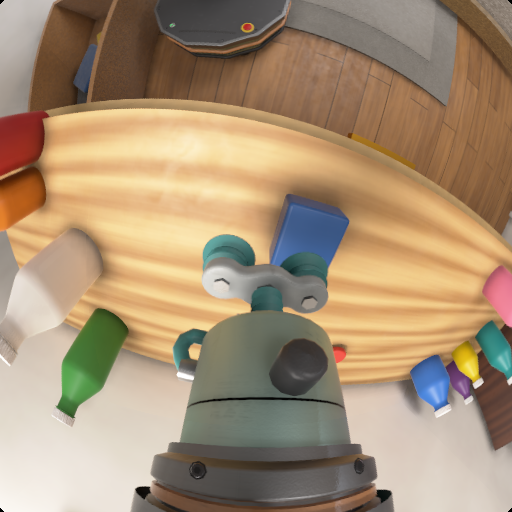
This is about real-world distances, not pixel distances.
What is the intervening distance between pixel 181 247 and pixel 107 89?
874 millimetres

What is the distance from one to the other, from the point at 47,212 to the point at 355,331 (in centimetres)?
53.6

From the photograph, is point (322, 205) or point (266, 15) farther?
point (266, 15)

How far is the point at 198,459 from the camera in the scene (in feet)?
0.093

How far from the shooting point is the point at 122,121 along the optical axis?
165mm

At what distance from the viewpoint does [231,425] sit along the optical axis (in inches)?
1.47

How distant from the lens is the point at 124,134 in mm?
174

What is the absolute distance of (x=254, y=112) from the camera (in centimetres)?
25.3

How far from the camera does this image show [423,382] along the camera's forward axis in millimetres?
363

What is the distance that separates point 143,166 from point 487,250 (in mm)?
535

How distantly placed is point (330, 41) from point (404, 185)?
3.556 feet

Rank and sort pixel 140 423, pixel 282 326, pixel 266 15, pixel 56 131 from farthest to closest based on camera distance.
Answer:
pixel 266 15
pixel 140 423
pixel 56 131
pixel 282 326

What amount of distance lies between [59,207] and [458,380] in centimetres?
103.5

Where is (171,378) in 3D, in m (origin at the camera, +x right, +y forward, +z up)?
(-0.175, 0.375, -0.253)

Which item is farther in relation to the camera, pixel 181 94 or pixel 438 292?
pixel 181 94

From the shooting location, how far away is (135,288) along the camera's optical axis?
28.7cm

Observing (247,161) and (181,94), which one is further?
(181,94)

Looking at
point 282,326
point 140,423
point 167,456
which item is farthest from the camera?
point 140,423

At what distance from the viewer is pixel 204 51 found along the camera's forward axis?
1.929 feet

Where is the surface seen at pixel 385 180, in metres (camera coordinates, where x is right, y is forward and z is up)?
(0.137, 0.191, 0.080)

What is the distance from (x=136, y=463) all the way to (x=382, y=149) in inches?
29.38

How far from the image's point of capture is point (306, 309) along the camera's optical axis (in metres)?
0.118

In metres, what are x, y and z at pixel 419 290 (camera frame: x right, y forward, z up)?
(0.258, 0.271, -0.054)
